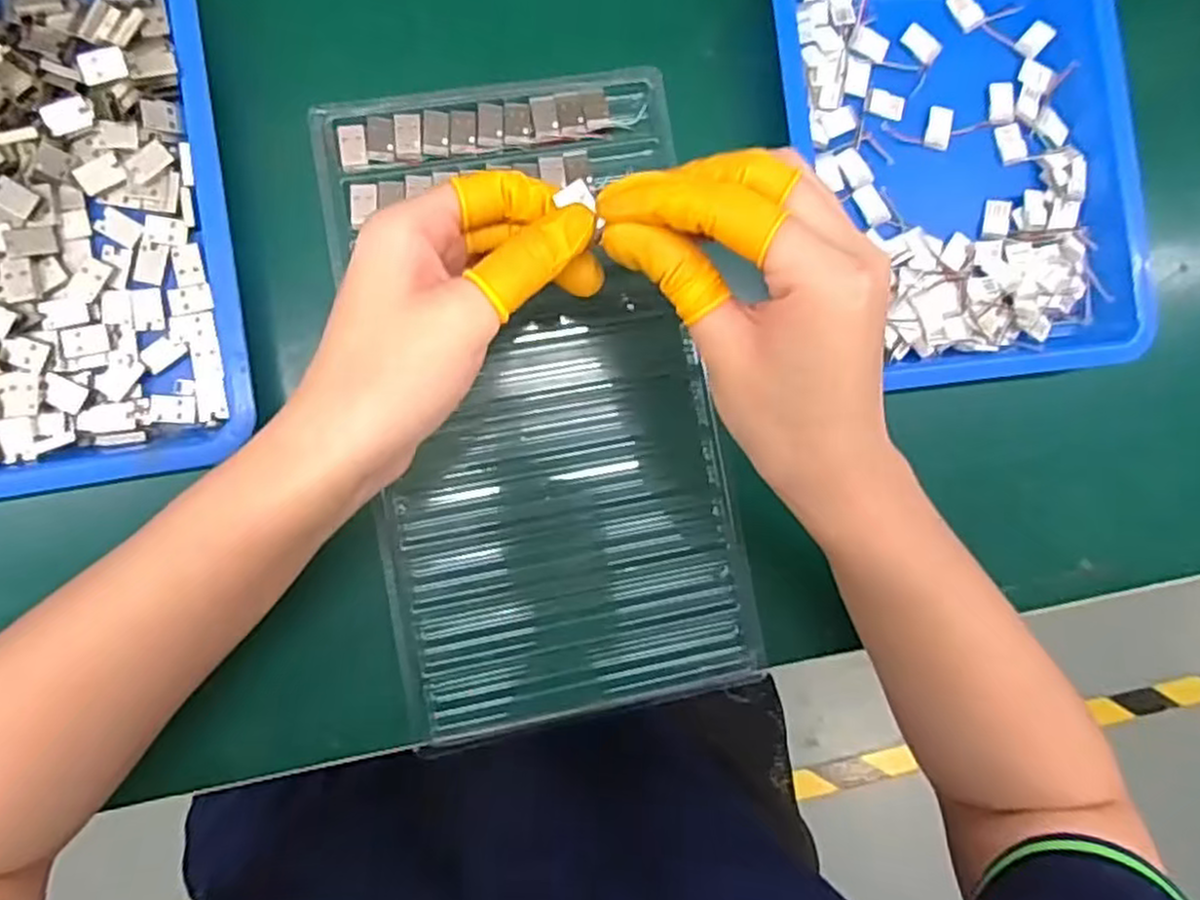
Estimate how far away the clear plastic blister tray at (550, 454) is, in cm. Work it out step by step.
Edges: (473, 87), (584, 715)
Real size: about 29.6 cm
Size in pixels = sqrt((584 - 473)^2 + (715 - 87)^2) = 638 px
Focal length: about 750 px
Distance from the camera = focal length * real size / size in pixels = 750 * 29.6 / 638 = 34.8 cm
